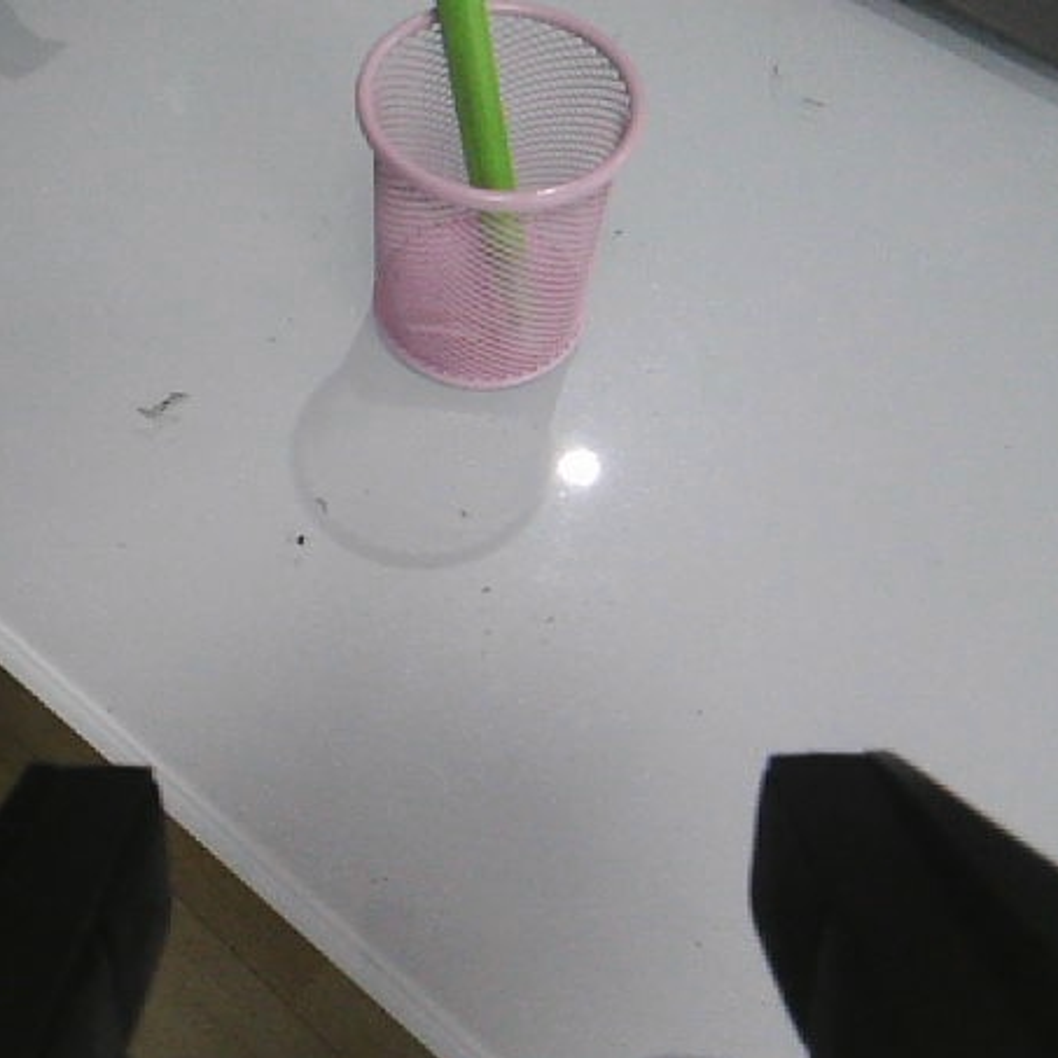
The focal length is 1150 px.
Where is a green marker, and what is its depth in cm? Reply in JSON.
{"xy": [475, 92], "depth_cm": 37.3}
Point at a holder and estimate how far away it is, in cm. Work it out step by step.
Pixel: (500, 202)
Edge pixels: (374, 195), (608, 195)
Apparent span = 608 - 374 = 234 px
Actual span ≈ 7.2 cm
Distance = focal length · actual span / apparent span = 1150 · 7.2 / 234 = 35.4 cm
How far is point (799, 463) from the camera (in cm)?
41.4
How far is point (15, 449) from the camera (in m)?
0.405
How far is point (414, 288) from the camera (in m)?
0.389
